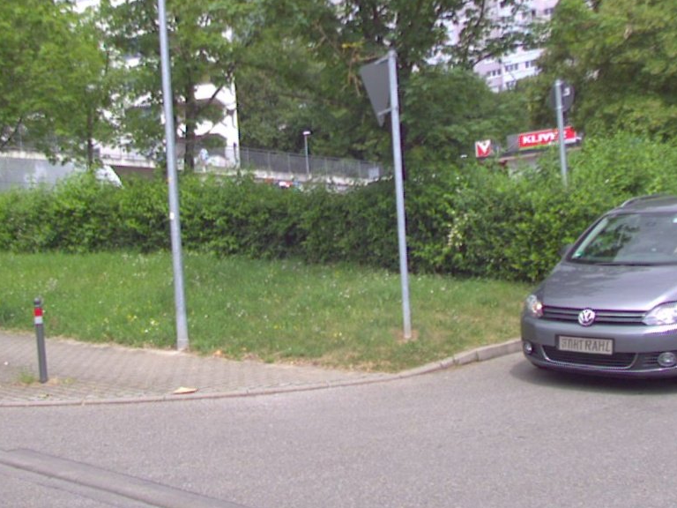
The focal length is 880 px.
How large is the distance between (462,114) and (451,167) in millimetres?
818

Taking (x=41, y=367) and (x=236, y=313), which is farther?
(x=236, y=313)

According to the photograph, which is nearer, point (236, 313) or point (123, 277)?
point (236, 313)

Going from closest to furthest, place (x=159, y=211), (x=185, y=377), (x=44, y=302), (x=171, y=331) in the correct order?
1. (x=185, y=377)
2. (x=171, y=331)
3. (x=44, y=302)
4. (x=159, y=211)

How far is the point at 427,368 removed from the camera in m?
8.96

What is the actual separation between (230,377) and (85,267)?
871 centimetres

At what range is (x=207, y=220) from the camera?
15721 mm

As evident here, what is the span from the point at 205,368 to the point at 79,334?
3.42 metres

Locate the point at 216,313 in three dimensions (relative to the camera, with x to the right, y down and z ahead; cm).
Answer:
(-167, 79, 1188)

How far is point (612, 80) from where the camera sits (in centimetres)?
1703

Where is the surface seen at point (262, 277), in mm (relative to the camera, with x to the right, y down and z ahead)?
(-1202, 348, 13573)

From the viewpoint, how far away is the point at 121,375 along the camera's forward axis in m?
9.45

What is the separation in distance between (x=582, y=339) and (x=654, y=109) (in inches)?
380

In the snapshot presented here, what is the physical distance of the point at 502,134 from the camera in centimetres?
1316

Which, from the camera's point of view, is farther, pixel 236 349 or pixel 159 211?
pixel 159 211

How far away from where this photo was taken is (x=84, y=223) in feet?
60.5

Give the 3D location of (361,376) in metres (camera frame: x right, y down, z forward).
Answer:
(0.23, 1.20, 8.97)

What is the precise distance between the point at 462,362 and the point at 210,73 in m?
9.62

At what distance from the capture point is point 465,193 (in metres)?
12.7

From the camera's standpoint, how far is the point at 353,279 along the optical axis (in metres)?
13.3

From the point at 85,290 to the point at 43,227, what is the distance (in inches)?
204

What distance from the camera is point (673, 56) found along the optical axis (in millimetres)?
16168

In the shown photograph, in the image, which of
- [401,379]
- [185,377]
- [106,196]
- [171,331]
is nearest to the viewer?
[401,379]
